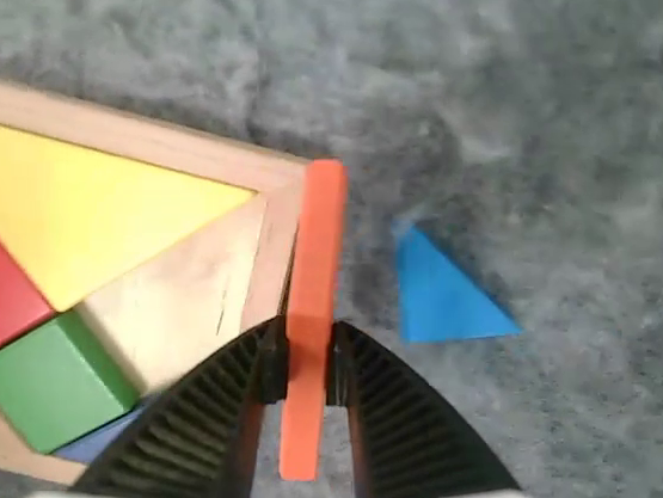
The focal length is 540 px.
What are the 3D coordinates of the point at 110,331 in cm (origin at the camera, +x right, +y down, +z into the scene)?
(-6.7, 2.5, 16.6)

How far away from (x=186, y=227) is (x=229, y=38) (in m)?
0.05

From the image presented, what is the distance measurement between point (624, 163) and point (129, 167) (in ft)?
0.43

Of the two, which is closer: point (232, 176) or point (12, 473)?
point (232, 176)

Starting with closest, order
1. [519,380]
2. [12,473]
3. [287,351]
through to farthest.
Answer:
[287,351] → [519,380] → [12,473]

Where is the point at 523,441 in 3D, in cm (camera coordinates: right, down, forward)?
(6.1, 6.1, 16.9)

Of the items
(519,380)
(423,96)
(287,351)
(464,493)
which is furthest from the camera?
(519,380)

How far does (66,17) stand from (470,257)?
0.13 meters

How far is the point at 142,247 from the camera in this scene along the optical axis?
151 mm

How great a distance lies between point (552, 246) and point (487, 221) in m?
0.02

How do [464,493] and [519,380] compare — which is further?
[519,380]

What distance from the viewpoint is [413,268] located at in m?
0.15

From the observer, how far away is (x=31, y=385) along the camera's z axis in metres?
0.17

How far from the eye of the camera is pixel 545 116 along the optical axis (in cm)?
14.0

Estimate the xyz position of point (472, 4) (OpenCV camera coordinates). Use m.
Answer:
(0.035, -0.061, 0.134)

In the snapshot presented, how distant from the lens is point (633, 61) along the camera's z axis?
0.14 metres

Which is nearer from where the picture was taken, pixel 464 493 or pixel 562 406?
pixel 464 493

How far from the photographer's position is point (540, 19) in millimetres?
134

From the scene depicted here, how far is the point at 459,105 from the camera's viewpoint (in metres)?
0.14

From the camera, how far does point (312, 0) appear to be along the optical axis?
137 mm

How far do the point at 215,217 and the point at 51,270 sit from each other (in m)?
0.05

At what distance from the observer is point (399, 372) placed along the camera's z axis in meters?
0.11
